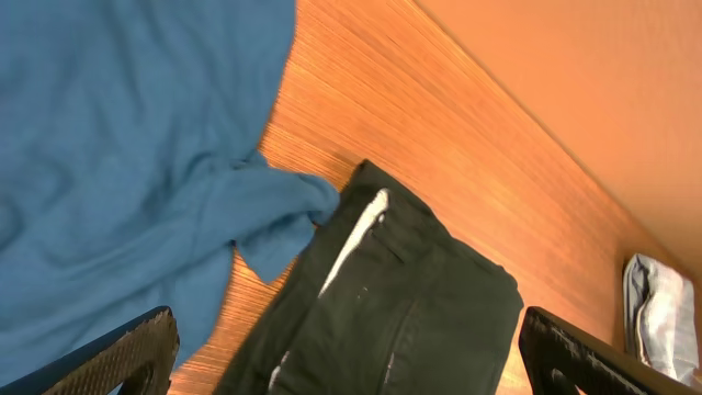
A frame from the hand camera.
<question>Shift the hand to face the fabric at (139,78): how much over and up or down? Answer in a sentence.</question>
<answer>You point straight at the fabric at (139,78) after moving 14.9 centimeters to the left and 3.9 centimeters up.</answer>
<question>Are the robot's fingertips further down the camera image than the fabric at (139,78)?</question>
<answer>Yes.</answer>
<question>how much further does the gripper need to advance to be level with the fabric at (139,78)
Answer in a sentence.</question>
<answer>The fabric at (139,78) lies ahead of the gripper tips, along the gripper axis, by 18.9 centimeters.</answer>
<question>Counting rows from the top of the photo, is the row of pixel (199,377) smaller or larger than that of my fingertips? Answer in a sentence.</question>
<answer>The row number is larger for pixel (199,377).</answer>
